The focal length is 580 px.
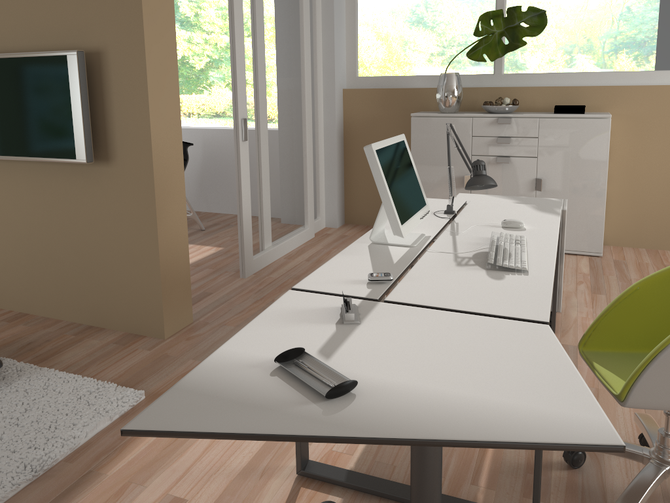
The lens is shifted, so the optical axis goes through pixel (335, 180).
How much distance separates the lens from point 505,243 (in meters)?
2.29

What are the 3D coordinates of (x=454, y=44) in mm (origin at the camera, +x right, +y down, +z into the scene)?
(1053, -1192, 5077)

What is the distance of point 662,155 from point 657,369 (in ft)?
11.2

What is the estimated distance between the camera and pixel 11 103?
3114 millimetres

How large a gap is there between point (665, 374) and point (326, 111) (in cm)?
401

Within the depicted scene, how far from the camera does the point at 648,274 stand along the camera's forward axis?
4053 mm

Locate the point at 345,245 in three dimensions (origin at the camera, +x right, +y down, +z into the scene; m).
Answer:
(0.09, 0.55, 4.87)

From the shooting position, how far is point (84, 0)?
2.97 meters

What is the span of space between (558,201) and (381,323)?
80.1 inches

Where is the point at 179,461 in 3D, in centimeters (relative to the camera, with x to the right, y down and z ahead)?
(-57, 103, 211)

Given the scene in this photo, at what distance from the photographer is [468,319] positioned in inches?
64.2

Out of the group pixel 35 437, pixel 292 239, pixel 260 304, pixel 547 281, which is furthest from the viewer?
pixel 292 239

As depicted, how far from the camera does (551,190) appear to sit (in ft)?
14.8

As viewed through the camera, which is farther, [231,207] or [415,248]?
[231,207]

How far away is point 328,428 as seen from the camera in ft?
3.69

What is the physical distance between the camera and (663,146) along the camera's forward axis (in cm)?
449

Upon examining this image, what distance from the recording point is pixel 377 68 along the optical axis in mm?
5378

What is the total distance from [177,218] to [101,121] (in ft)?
2.13

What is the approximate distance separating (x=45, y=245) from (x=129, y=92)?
3.69ft

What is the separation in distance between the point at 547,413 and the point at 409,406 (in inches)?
10.9

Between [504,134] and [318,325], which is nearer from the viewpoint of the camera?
[318,325]

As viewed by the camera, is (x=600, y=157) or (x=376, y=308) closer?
(x=376, y=308)

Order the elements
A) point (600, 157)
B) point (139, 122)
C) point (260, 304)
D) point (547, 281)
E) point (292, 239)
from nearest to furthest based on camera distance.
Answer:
point (547, 281) < point (139, 122) < point (260, 304) < point (600, 157) < point (292, 239)
